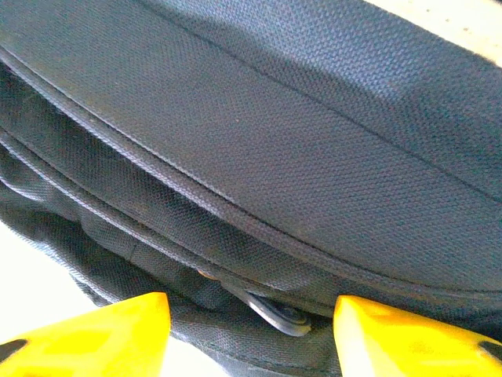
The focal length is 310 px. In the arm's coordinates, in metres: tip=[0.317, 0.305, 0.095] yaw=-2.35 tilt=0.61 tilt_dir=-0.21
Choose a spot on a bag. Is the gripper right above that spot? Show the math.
Bag: pixel (295, 152)
Going straight down, the gripper lands at: (253, 310)
Error right in the image ≈ 0.016 m
Error up in the image ≈ 0.045 m
Image right, in the arm's axes = (cos(yaw), sin(yaw)) = (cos(-2.35), sin(-2.35)) = (-0.703, -0.711)
Image up, in the arm's axes = (-sin(yaw), cos(yaw)) = (0.711, -0.703)
Move = error right × image right + error up × image up = 0.016 × (-0.703, -0.711) + 0.045 × (0.711, -0.703) = (0.021, -0.043) m
Goal = tip + move = (0.317, 0.305) + (0.021, -0.043) = (0.338, 0.262) m
Distance to move = √(0.021² + (-0.043)²) = 0.048 m
Lined up (within 0.02 m)? 0.048 ≥ 0.02, so no
